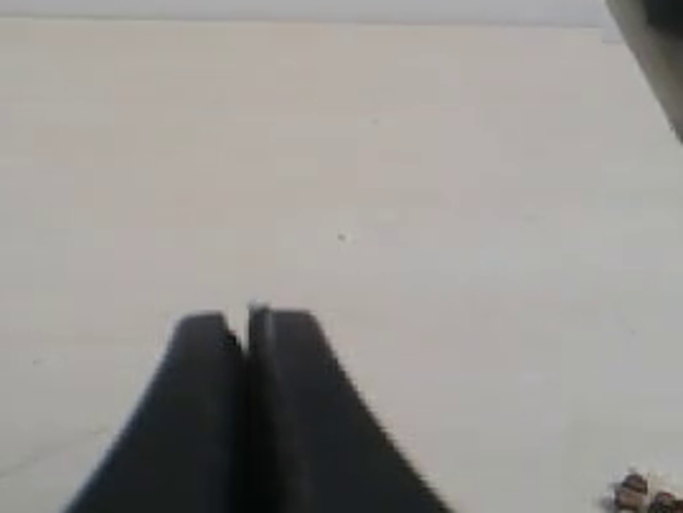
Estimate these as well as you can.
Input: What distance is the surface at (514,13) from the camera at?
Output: 74.5 cm
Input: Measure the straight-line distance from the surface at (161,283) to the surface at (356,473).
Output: 40.5 cm
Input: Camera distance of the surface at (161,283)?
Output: 48.8 cm
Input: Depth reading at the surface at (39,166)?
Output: 54.6 cm
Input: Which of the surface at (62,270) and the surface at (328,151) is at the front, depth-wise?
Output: the surface at (62,270)
